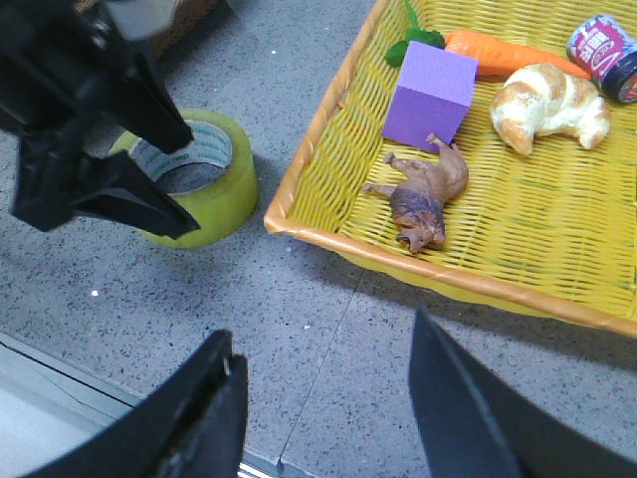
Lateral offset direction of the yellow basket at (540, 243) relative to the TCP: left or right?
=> right
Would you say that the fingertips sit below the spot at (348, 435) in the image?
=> no
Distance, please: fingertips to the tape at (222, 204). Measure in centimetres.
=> about 26.6 centimeters
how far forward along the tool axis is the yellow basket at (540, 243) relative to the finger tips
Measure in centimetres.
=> about 25.0 centimeters
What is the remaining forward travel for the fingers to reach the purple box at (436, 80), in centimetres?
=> about 31.5 centimeters
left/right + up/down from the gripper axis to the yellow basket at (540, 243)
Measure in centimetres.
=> right by 16.7 centimeters and down by 7.2 centimeters
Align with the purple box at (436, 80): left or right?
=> right
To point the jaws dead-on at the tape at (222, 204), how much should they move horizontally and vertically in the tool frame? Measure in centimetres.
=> left by 7.5 centimeters and down by 4.2 centimeters
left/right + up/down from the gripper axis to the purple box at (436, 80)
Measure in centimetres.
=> right by 9.2 centimeters and up by 4.3 centimeters
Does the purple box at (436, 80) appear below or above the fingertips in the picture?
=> above
